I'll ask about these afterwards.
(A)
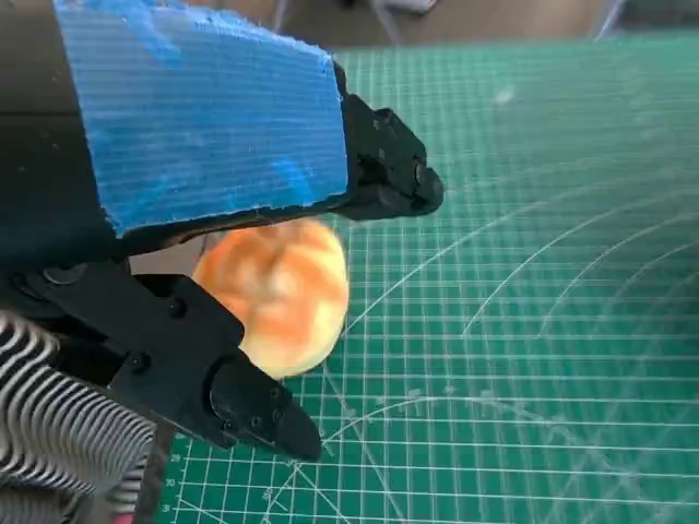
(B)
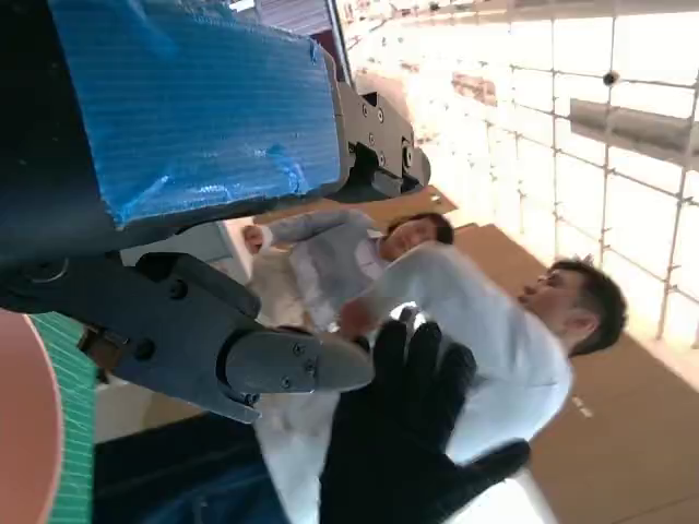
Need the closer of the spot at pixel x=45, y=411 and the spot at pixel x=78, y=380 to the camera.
the spot at pixel x=45, y=411
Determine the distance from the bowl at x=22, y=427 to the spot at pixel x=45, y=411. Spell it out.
fourteen millimetres
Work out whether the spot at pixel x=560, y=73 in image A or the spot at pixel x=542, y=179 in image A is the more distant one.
the spot at pixel x=560, y=73 in image A
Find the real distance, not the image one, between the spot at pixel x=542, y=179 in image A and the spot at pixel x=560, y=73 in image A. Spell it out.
ninety-eight millimetres
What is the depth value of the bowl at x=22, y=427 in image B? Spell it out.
two hundred sixty-four millimetres
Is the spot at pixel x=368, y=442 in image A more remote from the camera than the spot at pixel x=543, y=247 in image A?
no
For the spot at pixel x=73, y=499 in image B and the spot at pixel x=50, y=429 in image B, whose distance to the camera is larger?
the spot at pixel x=73, y=499 in image B
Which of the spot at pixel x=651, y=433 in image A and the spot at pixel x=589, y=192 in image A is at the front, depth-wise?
the spot at pixel x=651, y=433 in image A
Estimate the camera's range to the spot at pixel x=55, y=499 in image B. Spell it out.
three hundred sixty-six millimetres
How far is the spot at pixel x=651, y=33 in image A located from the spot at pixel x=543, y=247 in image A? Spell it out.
two hundred five millimetres
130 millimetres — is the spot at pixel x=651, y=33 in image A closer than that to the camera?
no
